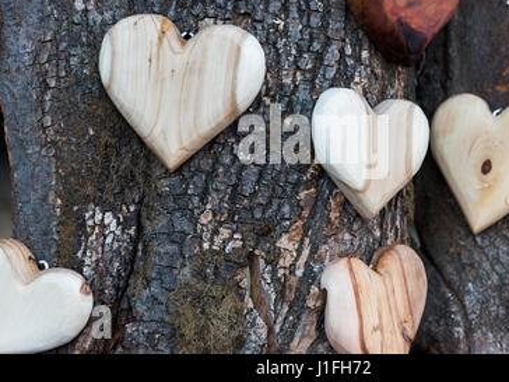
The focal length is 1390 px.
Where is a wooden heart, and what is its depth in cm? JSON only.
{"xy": [179, 81], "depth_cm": 82.8}
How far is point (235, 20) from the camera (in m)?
0.842
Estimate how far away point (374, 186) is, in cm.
84.3
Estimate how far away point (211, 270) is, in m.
0.835
